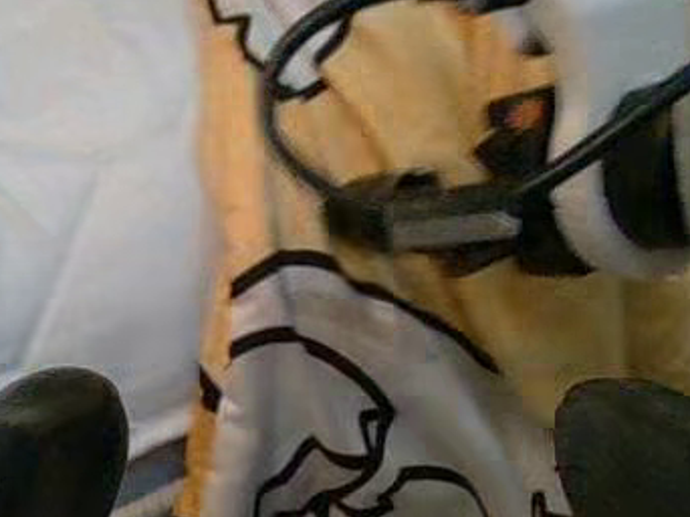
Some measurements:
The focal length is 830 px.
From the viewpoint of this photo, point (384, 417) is 331 mm away.
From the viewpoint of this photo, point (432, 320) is 334 mm away.
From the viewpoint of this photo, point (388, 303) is 323 mm away.
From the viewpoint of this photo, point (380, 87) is 319 mm away.
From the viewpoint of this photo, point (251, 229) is 299 mm away.
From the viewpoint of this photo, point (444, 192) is 273 mm away.
